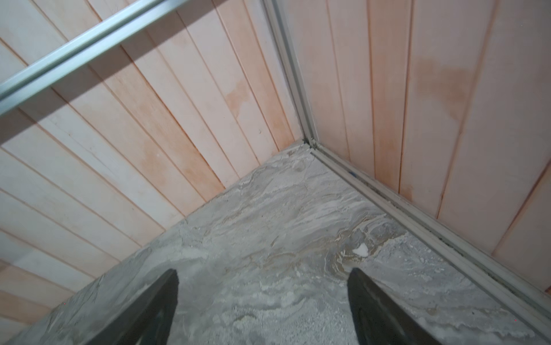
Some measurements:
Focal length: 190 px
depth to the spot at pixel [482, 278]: 22.7 centimeters.
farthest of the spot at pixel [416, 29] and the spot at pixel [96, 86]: The spot at pixel [96, 86].
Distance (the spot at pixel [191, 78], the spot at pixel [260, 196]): 28.1 centimeters.
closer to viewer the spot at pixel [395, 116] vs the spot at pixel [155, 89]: The spot at pixel [395, 116].
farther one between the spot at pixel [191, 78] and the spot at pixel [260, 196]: The spot at pixel [260, 196].
